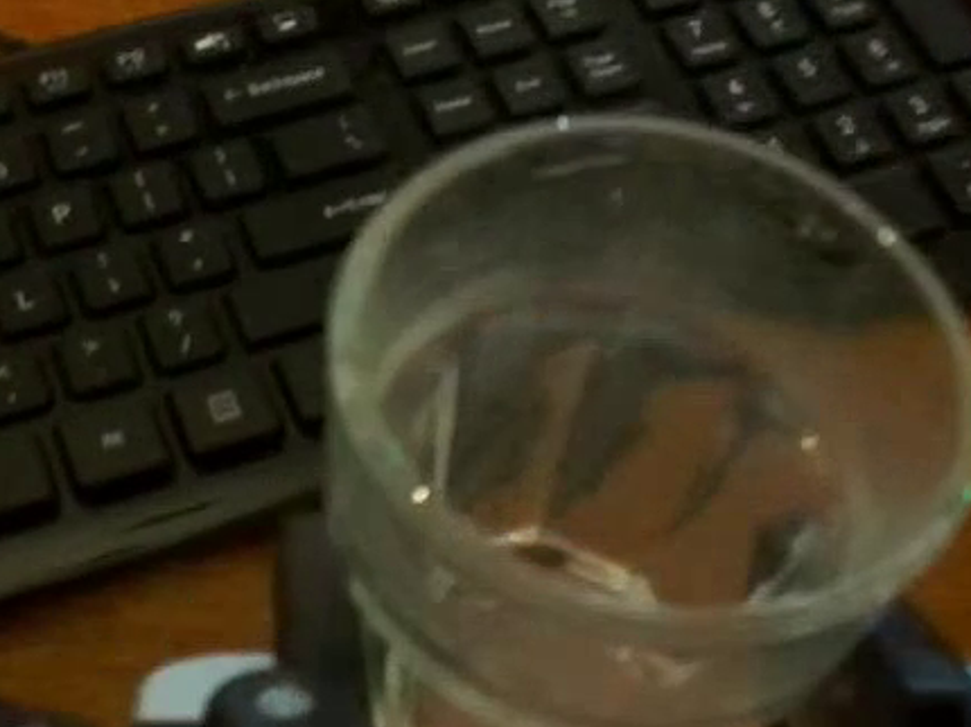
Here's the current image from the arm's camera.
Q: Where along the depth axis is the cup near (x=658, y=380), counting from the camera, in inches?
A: 6.4 inches.
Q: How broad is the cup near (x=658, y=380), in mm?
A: 55 millimetres.
